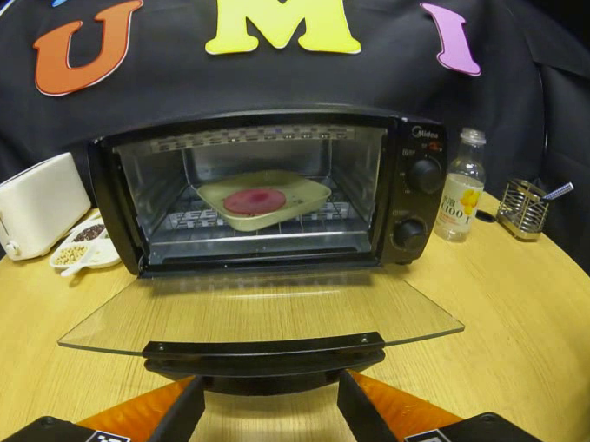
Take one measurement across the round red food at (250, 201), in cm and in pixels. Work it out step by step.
Actual span ~ 7.5 cm
Opposite edges: (223, 201), (285, 201)
Span in pixels = 285 - 223 = 62 px
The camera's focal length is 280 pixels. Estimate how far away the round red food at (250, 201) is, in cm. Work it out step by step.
Depth = focal length * actual span / span in pixels = 280 * 7.5 / 62 = 33.9 cm
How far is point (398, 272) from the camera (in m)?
0.303
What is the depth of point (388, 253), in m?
0.273
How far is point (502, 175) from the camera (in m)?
0.547
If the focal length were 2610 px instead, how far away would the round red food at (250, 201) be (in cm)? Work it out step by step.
Depth = focal length * actual span / span in pixels = 2610 * 7.5 / 62 = 315.7 cm
